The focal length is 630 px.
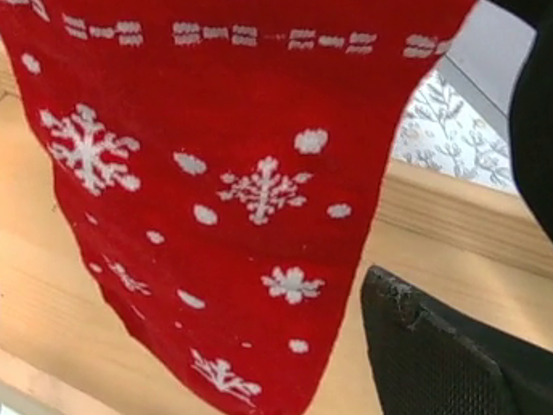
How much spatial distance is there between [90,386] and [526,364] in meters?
0.317

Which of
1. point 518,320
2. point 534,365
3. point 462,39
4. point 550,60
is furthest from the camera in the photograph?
point 462,39

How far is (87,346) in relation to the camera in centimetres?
38.0

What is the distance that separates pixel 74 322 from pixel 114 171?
0.987ft

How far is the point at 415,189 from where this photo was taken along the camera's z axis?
0.414 m

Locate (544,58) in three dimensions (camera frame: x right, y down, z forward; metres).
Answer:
(0.092, -0.052, 0.234)

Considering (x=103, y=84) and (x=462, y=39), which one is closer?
(x=103, y=84)

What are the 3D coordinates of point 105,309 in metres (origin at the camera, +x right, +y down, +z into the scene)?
(-0.110, 0.066, 0.397)

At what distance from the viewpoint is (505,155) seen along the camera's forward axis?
499mm

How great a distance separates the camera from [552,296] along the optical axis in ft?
1.362

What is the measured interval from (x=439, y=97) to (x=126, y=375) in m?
0.336

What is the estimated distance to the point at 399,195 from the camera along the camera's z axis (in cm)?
42.2

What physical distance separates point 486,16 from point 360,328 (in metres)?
0.296

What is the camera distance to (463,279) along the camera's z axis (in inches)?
16.59

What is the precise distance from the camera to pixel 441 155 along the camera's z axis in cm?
49.7

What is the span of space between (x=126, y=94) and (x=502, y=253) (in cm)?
36.7

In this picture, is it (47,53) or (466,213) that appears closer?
(47,53)

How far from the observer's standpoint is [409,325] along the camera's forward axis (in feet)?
0.415

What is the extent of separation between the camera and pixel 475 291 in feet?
1.364

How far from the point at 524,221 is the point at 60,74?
0.350 meters

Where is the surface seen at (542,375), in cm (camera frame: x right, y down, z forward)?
(3.5, 2.3, 9.1)

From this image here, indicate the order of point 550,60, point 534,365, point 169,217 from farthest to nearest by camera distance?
1. point 550,60
2. point 169,217
3. point 534,365

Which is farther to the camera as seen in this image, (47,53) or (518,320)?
(518,320)
